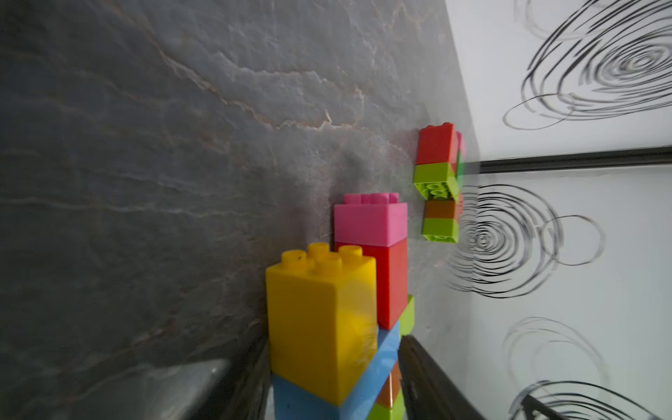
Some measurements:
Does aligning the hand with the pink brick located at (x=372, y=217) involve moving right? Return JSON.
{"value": true}
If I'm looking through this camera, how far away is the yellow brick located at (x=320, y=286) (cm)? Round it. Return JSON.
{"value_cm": 8}
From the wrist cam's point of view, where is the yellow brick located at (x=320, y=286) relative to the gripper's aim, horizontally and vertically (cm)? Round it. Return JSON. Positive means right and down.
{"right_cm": 0, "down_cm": -3}
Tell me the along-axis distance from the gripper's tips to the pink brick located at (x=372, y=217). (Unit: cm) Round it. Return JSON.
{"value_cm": 4}
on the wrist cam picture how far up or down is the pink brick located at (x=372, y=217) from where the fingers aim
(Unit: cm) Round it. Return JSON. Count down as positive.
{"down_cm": -3}
